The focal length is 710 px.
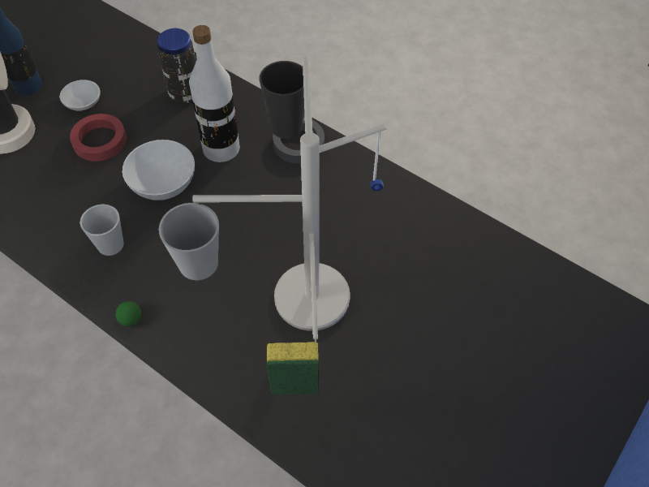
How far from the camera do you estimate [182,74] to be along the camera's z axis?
1468mm

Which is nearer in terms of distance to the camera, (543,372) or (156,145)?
(543,372)

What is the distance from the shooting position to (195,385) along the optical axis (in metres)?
1.183

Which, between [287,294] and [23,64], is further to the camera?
[23,64]

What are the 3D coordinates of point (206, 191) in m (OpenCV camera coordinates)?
(-0.233, -0.103, 1.409)

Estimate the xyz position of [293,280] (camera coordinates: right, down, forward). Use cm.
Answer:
(-5.6, 6.6, 128.1)

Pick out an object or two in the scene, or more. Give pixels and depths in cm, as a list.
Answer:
- bowl (159, 169): 143.3 cm
- jar (177, 62): 144.0 cm
- ball (128, 313): 121.2 cm

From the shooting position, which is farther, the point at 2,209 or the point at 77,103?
the point at 77,103

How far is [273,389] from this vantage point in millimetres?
1076

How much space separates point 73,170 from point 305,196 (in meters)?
0.642

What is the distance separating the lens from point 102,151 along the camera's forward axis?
1.433 meters

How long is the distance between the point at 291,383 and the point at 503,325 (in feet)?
1.355

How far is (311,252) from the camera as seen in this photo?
3.497 feet

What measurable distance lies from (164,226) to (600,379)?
756 millimetres

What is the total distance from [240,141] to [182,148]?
0.131m

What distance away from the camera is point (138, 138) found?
4.872 ft

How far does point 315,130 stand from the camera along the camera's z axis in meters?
1.469

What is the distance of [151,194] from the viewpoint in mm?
1337
